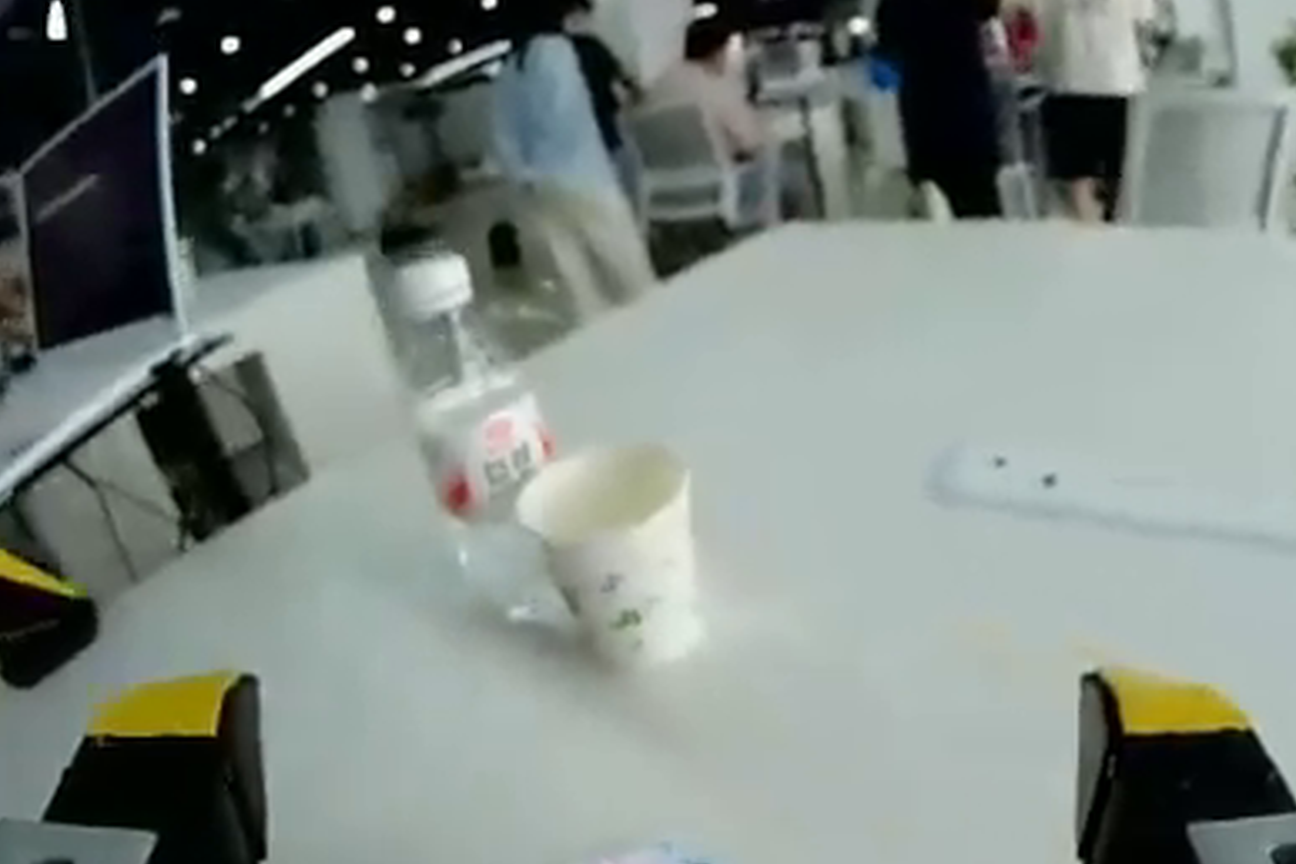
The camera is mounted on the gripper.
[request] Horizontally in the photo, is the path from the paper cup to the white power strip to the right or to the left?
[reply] right
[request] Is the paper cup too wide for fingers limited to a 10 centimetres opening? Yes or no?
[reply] No
